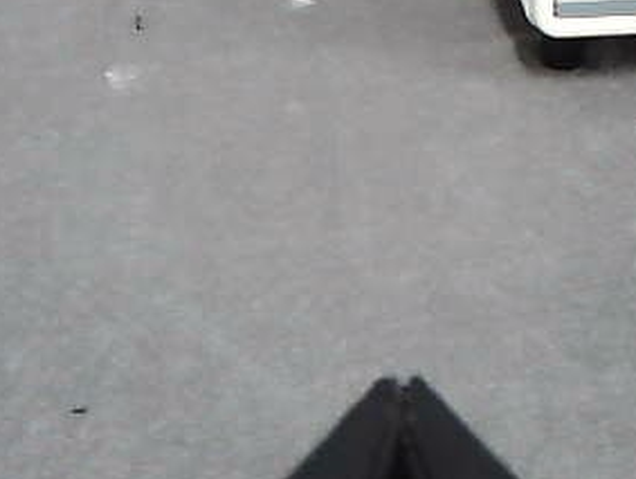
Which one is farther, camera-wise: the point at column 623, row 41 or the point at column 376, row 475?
The point at column 623, row 41
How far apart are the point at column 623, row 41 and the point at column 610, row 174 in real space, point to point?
4.0 in
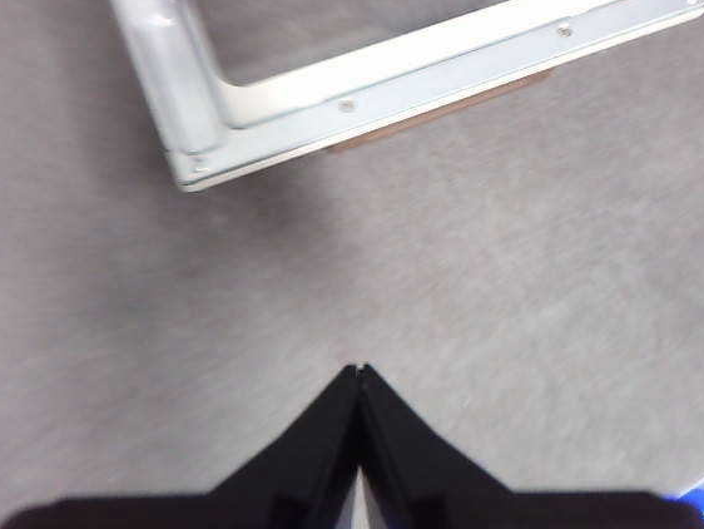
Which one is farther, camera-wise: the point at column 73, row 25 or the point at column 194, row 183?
The point at column 73, row 25
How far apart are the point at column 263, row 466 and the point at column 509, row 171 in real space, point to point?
10.8 in
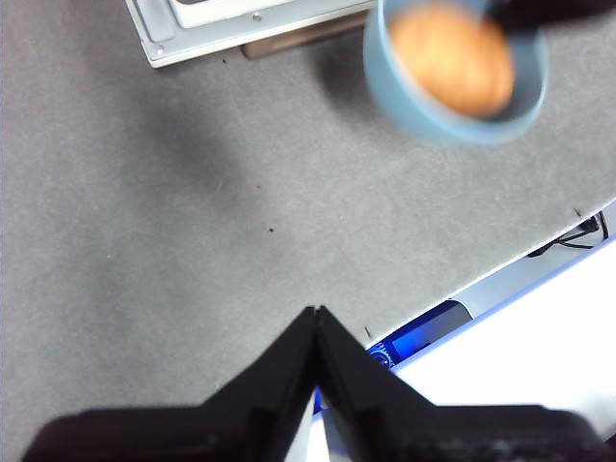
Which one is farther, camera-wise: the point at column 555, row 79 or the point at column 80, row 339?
The point at column 555, row 79
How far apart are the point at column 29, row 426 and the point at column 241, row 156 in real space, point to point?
9.2 in
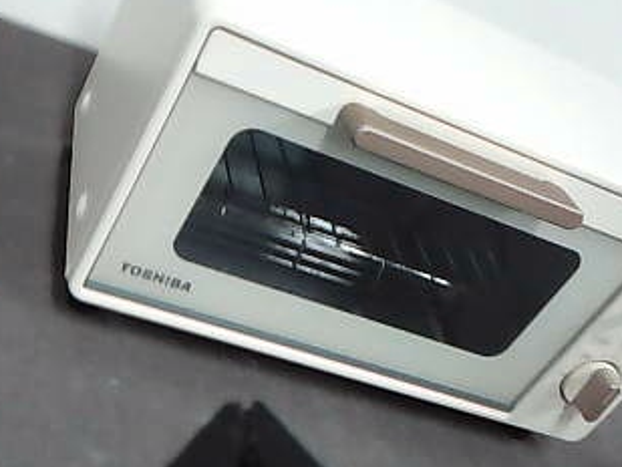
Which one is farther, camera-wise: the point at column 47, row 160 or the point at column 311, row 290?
The point at column 47, row 160
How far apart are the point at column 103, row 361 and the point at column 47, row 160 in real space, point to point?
7.1 in
